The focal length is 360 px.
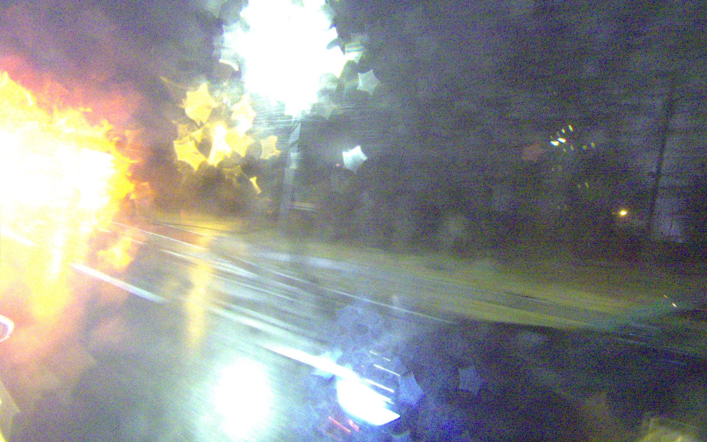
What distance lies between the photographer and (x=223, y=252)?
13.4m

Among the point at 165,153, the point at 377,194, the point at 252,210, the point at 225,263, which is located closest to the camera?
the point at 225,263

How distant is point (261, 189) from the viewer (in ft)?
167

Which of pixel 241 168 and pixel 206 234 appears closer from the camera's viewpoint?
pixel 206 234

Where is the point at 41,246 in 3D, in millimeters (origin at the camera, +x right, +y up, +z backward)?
(-13316, -633, -15398)

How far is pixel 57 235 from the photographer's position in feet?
52.0

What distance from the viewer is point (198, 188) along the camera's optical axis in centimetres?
4546

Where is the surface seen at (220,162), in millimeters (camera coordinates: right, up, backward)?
(-19278, 9289, -51780)

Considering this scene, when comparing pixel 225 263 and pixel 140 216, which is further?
pixel 140 216

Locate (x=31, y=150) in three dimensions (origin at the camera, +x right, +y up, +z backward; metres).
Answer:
(-13.28, 3.16, -14.89)

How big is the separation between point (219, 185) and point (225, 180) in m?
1.49

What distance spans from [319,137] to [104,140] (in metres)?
49.4

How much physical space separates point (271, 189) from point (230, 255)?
134 ft

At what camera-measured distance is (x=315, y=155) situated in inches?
416

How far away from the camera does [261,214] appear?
43.7 metres

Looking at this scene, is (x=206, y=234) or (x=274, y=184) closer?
(x=206, y=234)

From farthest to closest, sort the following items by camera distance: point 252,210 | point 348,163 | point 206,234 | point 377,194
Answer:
point 252,210 > point 348,163 > point 377,194 > point 206,234

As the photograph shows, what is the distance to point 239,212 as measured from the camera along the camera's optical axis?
4074 centimetres

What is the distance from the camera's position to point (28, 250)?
15092 mm

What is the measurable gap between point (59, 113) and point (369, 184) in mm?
17735

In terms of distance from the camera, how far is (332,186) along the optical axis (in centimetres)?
2281

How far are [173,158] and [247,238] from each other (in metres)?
35.6

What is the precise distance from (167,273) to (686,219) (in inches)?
1180
